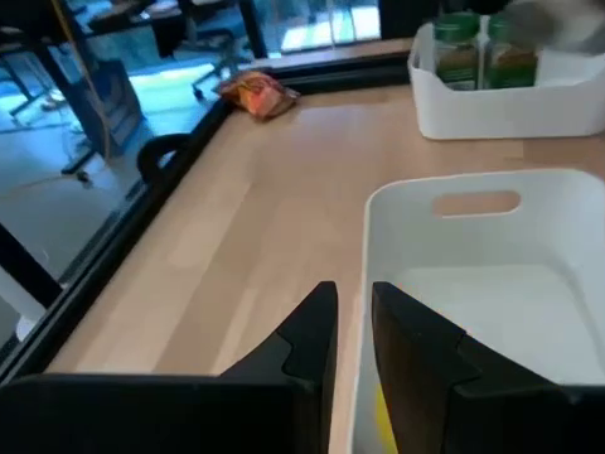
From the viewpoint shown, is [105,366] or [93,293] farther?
[93,293]

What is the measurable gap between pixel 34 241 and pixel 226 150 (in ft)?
6.575

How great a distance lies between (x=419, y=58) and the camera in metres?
0.442

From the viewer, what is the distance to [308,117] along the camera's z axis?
0.554 metres

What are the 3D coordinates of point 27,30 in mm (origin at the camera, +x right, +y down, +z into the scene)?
(-1255, -892, 1855)

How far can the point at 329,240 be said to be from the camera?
1.207 ft

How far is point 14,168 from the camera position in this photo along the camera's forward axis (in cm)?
283.2

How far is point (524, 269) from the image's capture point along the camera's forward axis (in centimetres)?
29.3

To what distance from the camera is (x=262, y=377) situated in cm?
5.8

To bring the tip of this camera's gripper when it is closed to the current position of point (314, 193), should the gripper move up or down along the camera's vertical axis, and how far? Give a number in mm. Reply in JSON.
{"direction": "up", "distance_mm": 55}

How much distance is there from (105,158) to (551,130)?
268.9 centimetres

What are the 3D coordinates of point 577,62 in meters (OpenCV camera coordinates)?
(0.308, -0.184, 0.453)

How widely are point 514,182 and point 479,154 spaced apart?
0.167 m

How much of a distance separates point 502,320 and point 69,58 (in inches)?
107.61

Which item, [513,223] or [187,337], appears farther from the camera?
[187,337]

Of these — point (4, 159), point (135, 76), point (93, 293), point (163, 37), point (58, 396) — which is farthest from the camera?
point (135, 76)

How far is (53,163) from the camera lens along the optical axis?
274.0 cm

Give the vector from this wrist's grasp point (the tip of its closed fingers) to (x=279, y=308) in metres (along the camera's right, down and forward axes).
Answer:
(-0.029, 0.044, 0.214)

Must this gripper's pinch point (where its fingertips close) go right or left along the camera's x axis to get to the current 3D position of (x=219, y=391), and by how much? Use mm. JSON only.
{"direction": "left", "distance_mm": 18}

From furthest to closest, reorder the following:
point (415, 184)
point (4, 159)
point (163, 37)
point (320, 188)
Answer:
1. point (4, 159)
2. point (163, 37)
3. point (320, 188)
4. point (415, 184)

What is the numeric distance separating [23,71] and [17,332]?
9.610ft

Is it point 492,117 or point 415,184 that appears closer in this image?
point 415,184

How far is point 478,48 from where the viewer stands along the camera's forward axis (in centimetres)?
39.5

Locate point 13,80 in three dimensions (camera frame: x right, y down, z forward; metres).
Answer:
(-2.456, -1.246, 3.454)

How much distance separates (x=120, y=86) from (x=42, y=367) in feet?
8.933

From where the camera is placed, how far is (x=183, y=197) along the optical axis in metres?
0.475

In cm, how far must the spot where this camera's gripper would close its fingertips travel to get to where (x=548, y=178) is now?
20.4
